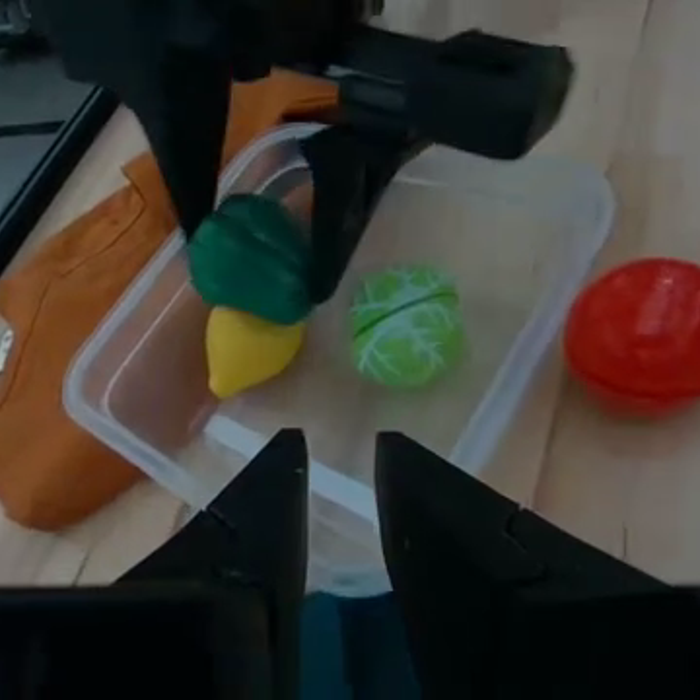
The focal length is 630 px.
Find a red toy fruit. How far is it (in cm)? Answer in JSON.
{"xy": [654, 327], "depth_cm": 20.6}
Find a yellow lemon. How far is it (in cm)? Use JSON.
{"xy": [251, 343], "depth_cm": 27.7}
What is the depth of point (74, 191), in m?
0.484
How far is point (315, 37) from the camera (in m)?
0.185
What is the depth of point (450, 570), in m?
0.072
